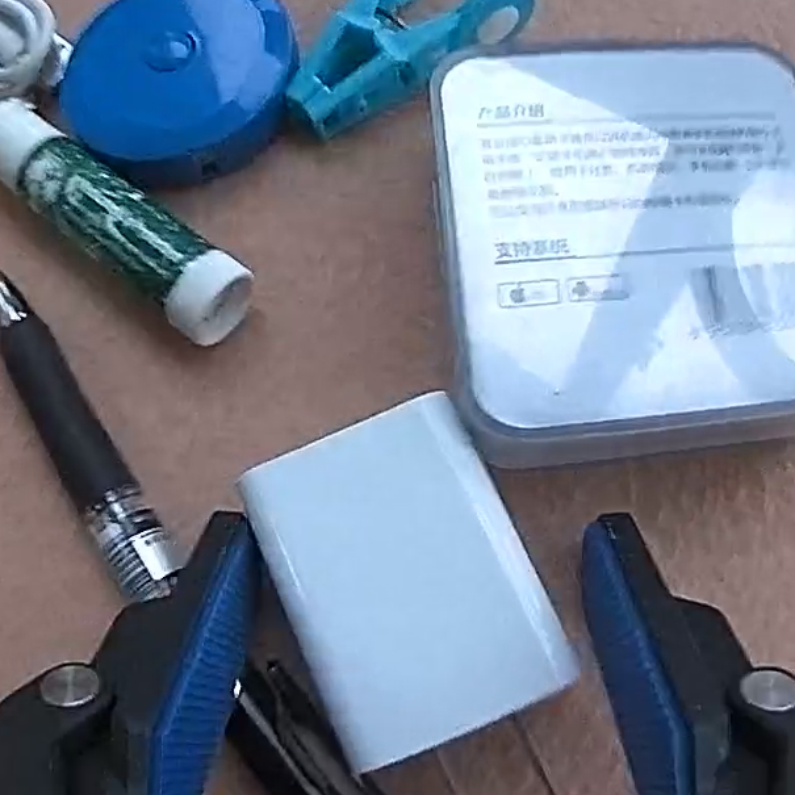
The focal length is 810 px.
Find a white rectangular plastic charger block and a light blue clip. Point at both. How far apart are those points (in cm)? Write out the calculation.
White rectangular plastic charger block: pixel (425, 623), depth ≈ 10.2 cm
Light blue clip: pixel (365, 59), depth ≈ 15.6 cm
Gap in the image plane ≈ 9.3 cm
Depth gap = 15.6 − 10.2 = 5.4 cm
Straight-line distance = √(gap in the image plane² + depth gap²) = √(9.3² + 5.4²) = 10.8 cm
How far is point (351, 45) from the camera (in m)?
0.153
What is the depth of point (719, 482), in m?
0.131
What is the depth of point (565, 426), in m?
0.112
